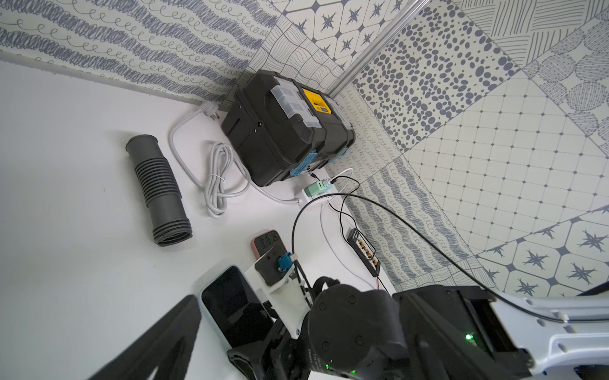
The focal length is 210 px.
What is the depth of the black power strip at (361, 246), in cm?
61.7
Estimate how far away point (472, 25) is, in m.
0.580
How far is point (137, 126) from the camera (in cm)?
36.0
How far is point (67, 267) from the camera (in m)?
0.220
